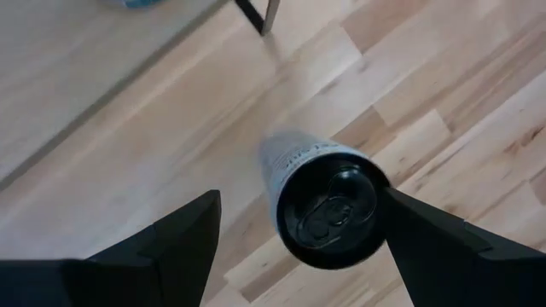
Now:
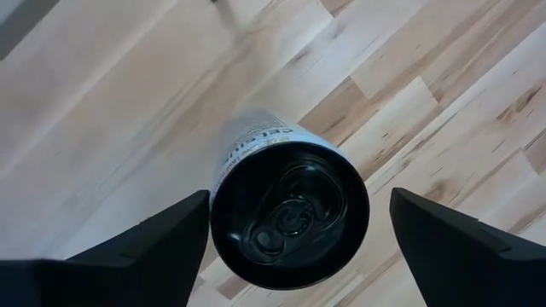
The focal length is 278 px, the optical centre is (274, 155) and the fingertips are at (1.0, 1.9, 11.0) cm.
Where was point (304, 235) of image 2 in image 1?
[344, 226]
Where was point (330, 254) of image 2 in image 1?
[364, 242]
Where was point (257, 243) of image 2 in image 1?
[308, 230]
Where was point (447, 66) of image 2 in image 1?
[460, 101]
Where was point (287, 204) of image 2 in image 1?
[333, 200]
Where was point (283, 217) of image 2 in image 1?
[330, 210]
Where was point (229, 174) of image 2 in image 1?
[293, 174]
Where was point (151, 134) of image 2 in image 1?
[195, 145]
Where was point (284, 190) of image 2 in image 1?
[332, 189]
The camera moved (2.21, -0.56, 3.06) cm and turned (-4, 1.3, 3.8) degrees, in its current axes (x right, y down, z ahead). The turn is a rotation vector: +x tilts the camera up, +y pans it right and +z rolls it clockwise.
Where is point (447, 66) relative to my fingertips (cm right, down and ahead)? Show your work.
In image 1: (460, 101)
Lens distortion: small
With the camera's turn undone = (460, 101) rotated by (4, -1.3, -3.8) degrees = (450, 69)
Shift in x = 450 − 447 = 3 px, too small to triangulate
Estimated depth ≈ 25.2 cm
Right of the camera ≈ 15.9 cm
Down from the camera ≈ -8.3 cm
From the fingertips = (right, down, depth) − fingertips = (15.9, -8.3, 25.2) − (1.0, 1.9, 11.0) = (14.9, -10.2, 14.2) cm
Between the fingers? no
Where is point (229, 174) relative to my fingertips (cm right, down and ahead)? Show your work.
In image 1: (293, 174)
Lens distortion: small
With the camera's turn undone = (293, 174) rotated by (4, -1.3, -3.8) degrees = (287, 153)
Shift in x = 287 − 229 = 58 px
Pixels from centre = 287 − 274 = 13 px
Depth = (focal length × move right − pixels from centre × move ahead) / shift = (278 × 2.21 − 13 × 3.06) / 58 = (614.38 − 39.78) / 58 = 574.6 / 58 = 9.9 cm
Right of the camera = (x − centre x) × depth / focal length = (229 − 274) × 9.9 / 278 = -1.6 cm
Down from the camera = (y − centre y) × depth / focal length = (174 − 155) × 9.9 / 278 = 0.7 cm
From the fingertips = (right, down, depth) − fingertips = (-1.6, 0.7, 9.9) − (1.0, 1.9, 11.0) = (-2.6, -1.2, -1.1) cm
Between the fingers? maybe
